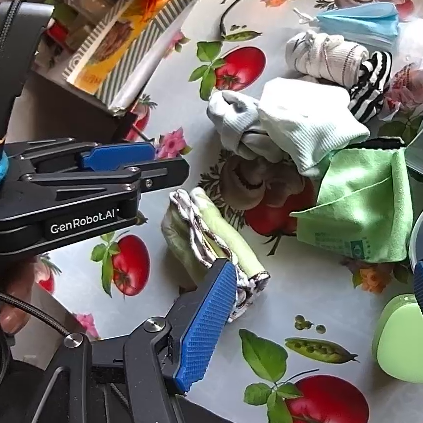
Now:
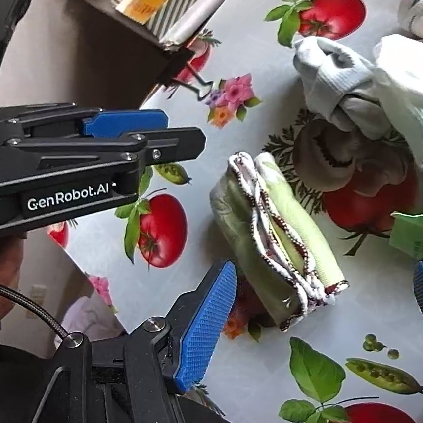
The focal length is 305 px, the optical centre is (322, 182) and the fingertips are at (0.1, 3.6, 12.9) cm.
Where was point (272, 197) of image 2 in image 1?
[204, 218]
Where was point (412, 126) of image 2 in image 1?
[290, 146]
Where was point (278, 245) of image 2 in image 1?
[210, 250]
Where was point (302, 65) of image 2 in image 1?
[213, 116]
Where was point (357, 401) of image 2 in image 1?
[303, 376]
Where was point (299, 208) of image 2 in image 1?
[225, 224]
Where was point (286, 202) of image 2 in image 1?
[214, 220]
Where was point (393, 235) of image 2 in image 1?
[299, 232]
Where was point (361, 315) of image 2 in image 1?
[287, 300]
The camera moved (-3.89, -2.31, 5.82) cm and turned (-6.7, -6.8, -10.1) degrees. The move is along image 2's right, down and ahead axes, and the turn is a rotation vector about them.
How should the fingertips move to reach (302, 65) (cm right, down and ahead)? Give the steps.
In image 1: (213, 116)
Lens distortion: too large to triangulate
Depth by eye ≈ 19.2 cm
Right of the camera ≈ -1.3 cm
Down from the camera ≈ -7.8 cm
Offset = (right, down, depth) - fingertips = (-1.3, -7.8, 19.2) - (0.1, 3.6, 12.9) = (-1.4, -11.4, 6.3) cm
Is that point where the fingertips would close? no
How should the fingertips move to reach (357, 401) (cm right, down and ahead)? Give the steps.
In image 1: (303, 376)
Lens distortion: too large to triangulate
Depth by eye ≈ 16.8 cm
Right of the camera ≈ 2.4 cm
Down from the camera ≈ 15.0 cm
Offset = (right, down, depth) - fingertips = (2.4, 15.0, 16.8) - (0.1, 3.6, 12.9) = (2.3, 11.4, 3.9) cm
Is that point where the fingertips would close? no
